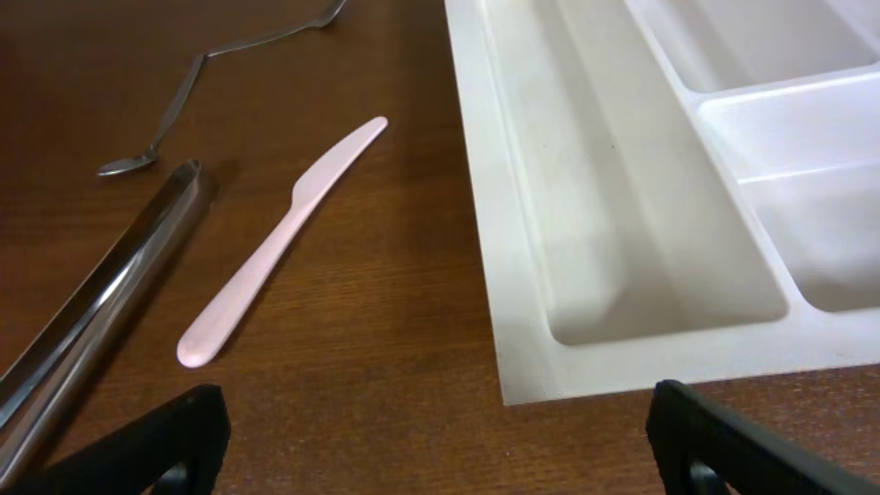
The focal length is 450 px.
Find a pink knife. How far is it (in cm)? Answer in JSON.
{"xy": [200, 344], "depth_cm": 21.4}
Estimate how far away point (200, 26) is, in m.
0.380
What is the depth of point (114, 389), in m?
0.214
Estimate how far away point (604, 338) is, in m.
0.188
